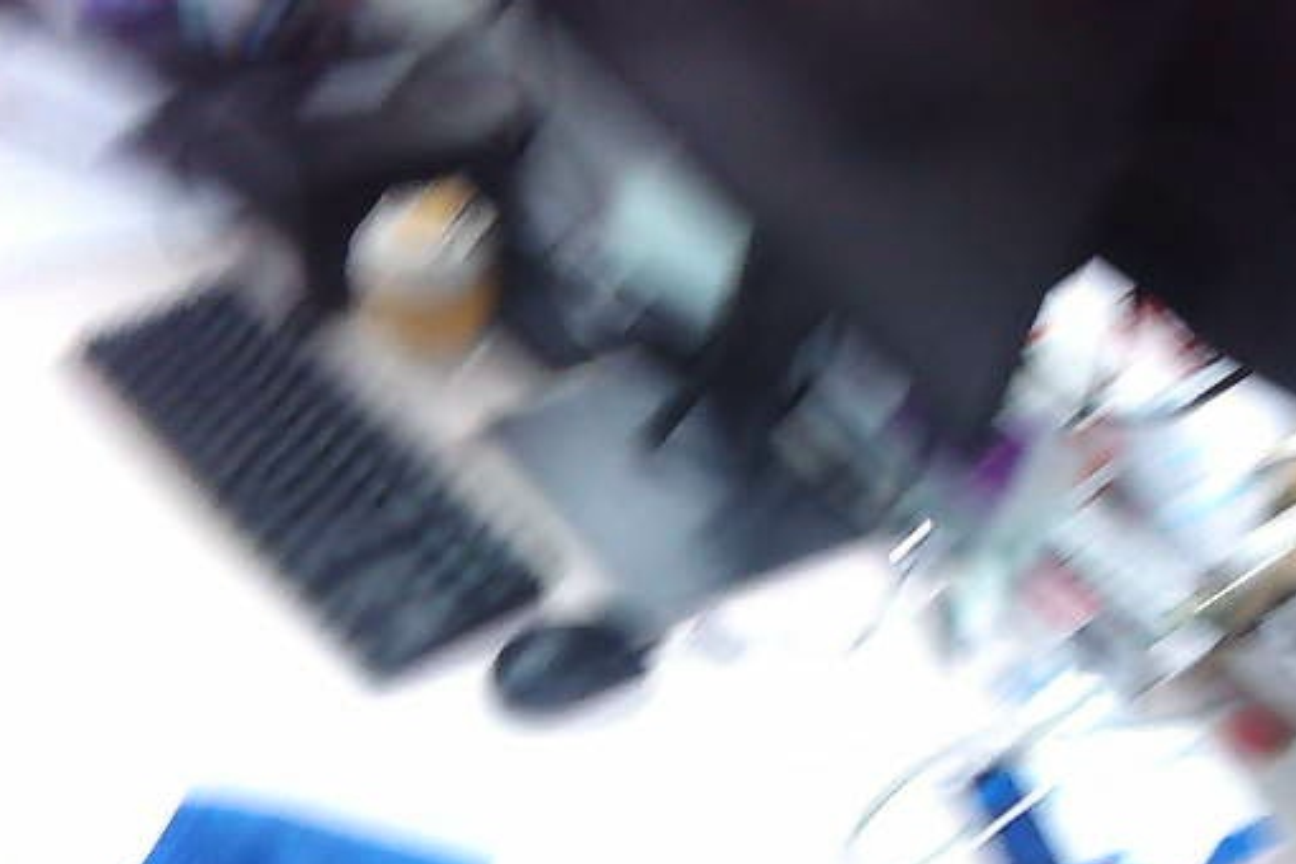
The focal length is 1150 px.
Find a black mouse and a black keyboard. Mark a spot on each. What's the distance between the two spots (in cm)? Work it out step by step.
Black mouse: at (552, 667), depth ≈ 68.1 cm
Black keyboard: at (334, 496), depth ≈ 73.3 cm
Difference across the image ≈ 18.2 cm
Depth difference = 73.3 − 68.1 = 5.2 cm
Straight-line distance = √(difference across the image² + depth difference²) = √(18.2² + 5.2²) = 18.9 cm
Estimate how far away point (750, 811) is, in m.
0.68
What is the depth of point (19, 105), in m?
0.98
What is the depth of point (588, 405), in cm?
88.0
